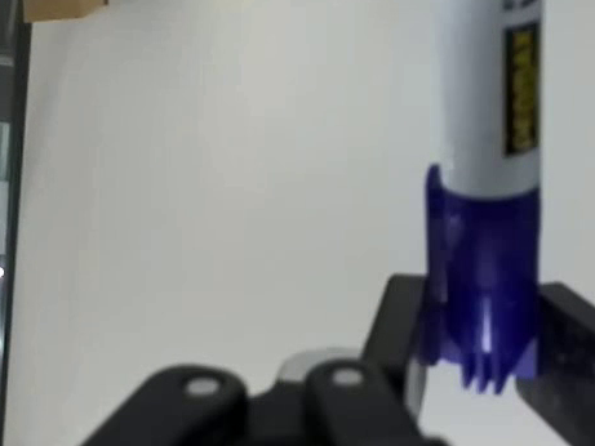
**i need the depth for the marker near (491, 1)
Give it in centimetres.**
Approximately 13.1 centimetres

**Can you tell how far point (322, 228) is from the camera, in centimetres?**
Approximately 132.3 centimetres

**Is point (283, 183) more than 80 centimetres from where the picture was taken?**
Yep

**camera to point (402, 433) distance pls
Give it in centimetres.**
Approximately 10.8 centimetres

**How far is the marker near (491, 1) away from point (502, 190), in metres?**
Approximately 0.029 metres

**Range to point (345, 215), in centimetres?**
Approximately 127.2 centimetres

